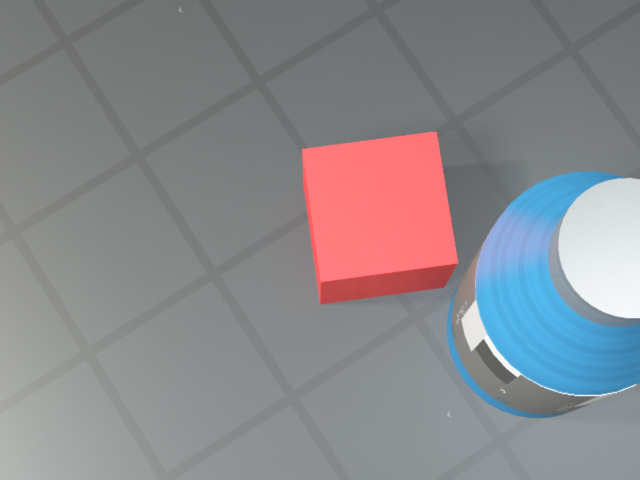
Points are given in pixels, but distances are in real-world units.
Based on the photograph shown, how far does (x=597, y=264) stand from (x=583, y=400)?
6.6 centimetres

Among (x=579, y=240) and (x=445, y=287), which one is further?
(x=445, y=287)

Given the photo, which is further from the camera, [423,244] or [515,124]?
[515,124]

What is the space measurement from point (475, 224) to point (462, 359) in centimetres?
4.8

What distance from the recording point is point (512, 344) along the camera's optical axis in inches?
11.78

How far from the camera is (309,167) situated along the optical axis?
0.36m

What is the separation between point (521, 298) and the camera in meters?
0.29

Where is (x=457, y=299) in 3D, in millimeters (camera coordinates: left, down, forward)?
(-38, 17, 359)

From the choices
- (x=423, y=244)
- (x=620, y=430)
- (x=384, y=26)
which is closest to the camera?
(x=423, y=244)

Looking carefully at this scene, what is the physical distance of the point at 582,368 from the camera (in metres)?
0.29

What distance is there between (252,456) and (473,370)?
0.234ft

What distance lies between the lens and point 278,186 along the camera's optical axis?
1.296 ft

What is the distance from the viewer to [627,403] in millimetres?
381

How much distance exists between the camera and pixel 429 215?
35.4 cm

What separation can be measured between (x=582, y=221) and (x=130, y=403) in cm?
16.6

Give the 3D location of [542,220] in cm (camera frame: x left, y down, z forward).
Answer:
(-5.1, -0.4, 29.2)

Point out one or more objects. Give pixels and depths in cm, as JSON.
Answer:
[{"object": "block", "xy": [378, 217], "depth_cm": 35.4}]

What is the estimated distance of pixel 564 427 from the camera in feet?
1.25
